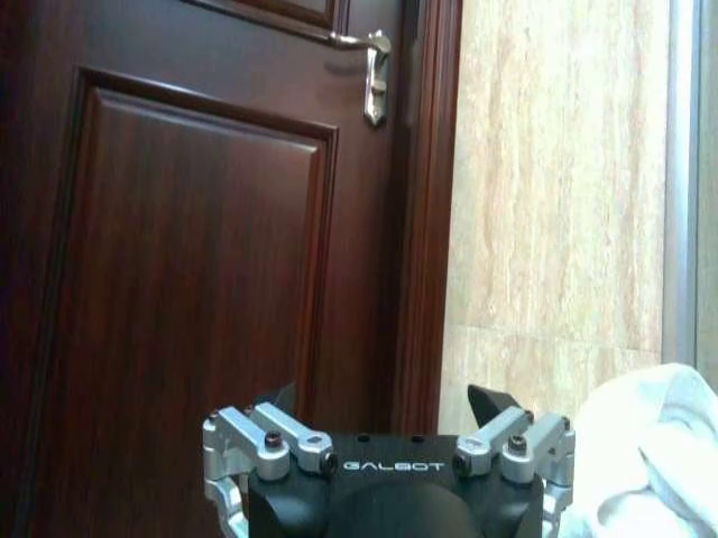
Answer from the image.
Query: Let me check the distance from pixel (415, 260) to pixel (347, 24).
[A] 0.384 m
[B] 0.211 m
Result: A
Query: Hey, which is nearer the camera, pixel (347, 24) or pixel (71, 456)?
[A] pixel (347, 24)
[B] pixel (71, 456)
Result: B
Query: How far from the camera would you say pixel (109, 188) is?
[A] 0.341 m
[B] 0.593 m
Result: B
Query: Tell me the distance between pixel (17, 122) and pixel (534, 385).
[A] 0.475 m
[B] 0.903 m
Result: B
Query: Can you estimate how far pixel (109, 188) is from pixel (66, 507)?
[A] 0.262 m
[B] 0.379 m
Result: B
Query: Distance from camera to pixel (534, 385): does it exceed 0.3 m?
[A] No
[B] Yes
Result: B
